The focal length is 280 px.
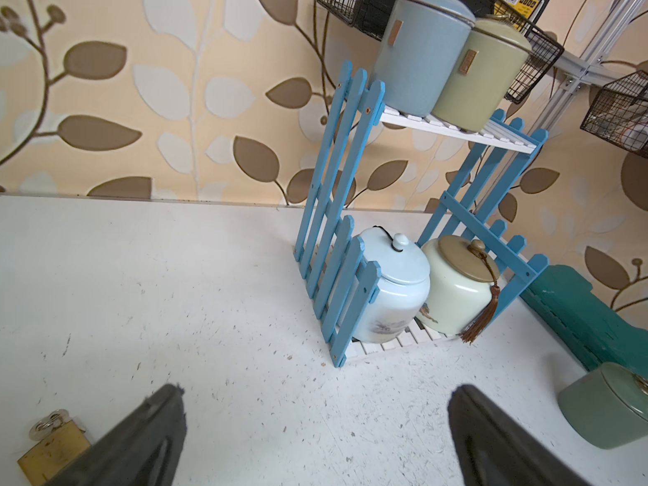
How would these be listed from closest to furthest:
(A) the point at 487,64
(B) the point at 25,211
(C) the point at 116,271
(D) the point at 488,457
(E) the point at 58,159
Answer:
(D) the point at 488,457, (A) the point at 487,64, (C) the point at 116,271, (B) the point at 25,211, (E) the point at 58,159

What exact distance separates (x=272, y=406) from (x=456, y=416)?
0.26 metres

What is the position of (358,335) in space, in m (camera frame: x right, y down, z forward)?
(0.044, 0.113, 0.363)

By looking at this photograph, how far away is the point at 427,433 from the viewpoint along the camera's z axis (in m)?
0.34

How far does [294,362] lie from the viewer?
1.162ft

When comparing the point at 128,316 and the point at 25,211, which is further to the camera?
the point at 25,211

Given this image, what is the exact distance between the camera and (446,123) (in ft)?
1.07

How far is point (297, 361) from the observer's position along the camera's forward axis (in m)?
0.36

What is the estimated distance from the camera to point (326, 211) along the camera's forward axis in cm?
39.0

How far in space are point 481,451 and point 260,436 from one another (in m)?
0.27

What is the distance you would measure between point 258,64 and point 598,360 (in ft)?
2.47

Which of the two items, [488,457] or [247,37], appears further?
[247,37]

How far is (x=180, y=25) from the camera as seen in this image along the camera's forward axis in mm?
389

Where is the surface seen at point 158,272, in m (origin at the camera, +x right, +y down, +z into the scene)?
(-0.235, 0.039, 0.392)

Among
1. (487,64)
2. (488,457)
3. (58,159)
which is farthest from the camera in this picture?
(58,159)

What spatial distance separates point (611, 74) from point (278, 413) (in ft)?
3.16

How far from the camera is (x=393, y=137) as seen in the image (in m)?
0.65

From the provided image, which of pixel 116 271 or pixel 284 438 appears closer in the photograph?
pixel 284 438

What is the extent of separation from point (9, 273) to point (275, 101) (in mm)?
434

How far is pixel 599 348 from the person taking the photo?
19.55 inches

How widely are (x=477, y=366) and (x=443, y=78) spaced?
0.39 m

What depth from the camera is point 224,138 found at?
0.51 metres

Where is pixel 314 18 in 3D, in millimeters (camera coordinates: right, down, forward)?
(-15, -338, 442)
